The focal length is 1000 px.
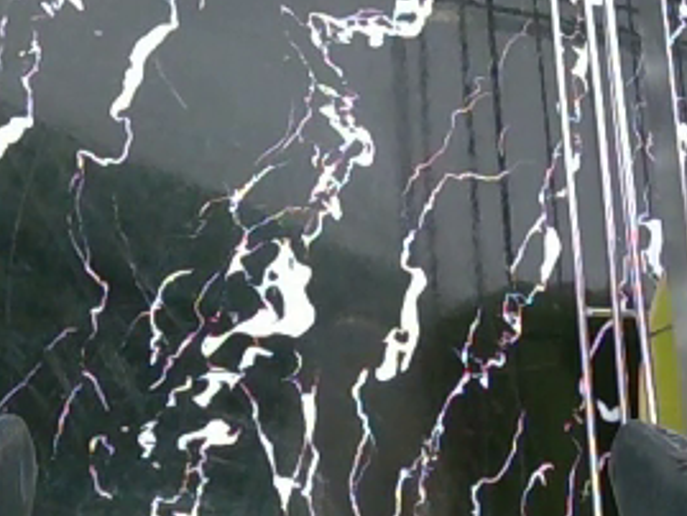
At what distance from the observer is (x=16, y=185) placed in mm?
374

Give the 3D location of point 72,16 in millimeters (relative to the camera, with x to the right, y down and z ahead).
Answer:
(-107, -95, 399)

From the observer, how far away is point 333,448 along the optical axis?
1.293ft

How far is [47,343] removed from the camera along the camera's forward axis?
363mm

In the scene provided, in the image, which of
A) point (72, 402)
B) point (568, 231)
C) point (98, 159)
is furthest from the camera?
point (568, 231)

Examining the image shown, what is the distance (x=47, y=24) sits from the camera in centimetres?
39.4

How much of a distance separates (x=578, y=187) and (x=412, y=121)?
0.088 meters

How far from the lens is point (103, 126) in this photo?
392 millimetres

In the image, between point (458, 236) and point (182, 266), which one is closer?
point (182, 266)

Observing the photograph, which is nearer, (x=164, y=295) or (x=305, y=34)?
(x=164, y=295)

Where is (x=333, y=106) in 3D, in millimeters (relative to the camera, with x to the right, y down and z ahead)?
(-4, -65, 433)

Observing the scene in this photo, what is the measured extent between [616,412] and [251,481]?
0.175m

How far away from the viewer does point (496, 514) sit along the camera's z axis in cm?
41.3

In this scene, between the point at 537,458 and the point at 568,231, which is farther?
the point at 568,231

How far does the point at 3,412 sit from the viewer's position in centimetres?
35.2

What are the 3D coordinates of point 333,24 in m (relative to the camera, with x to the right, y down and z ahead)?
(-0.005, -0.102, 0.443)

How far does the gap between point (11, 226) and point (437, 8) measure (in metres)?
0.218

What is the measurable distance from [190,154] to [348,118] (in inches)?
2.88

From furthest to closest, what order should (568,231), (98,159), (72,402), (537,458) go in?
(568,231) > (537,458) > (98,159) > (72,402)

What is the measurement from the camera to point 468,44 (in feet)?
1.536

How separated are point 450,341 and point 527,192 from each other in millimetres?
83

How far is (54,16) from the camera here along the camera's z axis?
0.397 meters

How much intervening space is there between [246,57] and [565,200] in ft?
0.528
